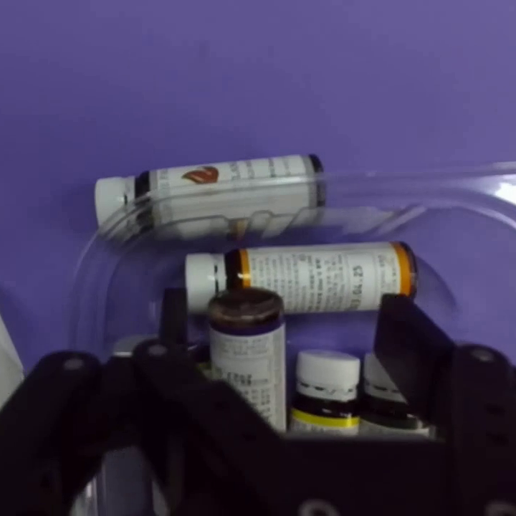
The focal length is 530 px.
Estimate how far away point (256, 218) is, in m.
0.178
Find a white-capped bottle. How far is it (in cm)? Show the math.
Pixel: (335, 276)
Edges: (186, 284), (416, 274)
Size in pixels = √((416 − 186)² + (284 − 274)²) = 230 px
True size ≈ 7.7 cm
Distance = focal length × true size ÷ size in pixels = 530 × 7.7 ÷ 230 = 17.7 cm
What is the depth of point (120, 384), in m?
0.117
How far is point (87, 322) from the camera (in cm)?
20.0
